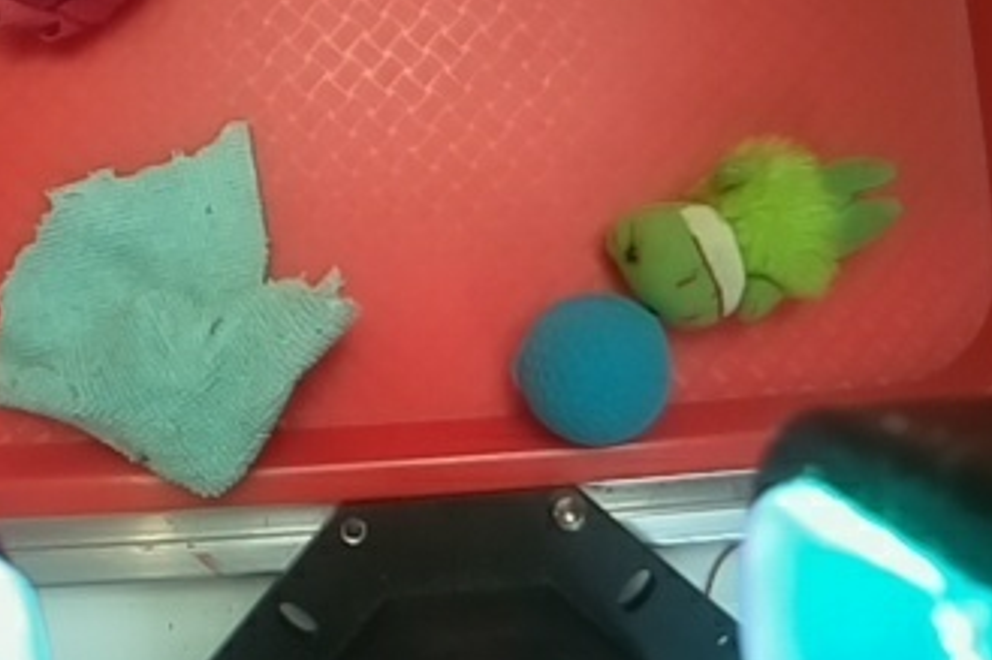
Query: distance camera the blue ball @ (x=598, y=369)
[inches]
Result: Roughly 10.4 inches
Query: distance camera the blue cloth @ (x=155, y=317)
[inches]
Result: Roughly 10.4 inches
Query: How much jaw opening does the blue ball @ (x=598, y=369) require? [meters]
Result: Roughly 0.041 meters
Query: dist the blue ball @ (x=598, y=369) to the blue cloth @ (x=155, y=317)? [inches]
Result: Roughly 4.7 inches
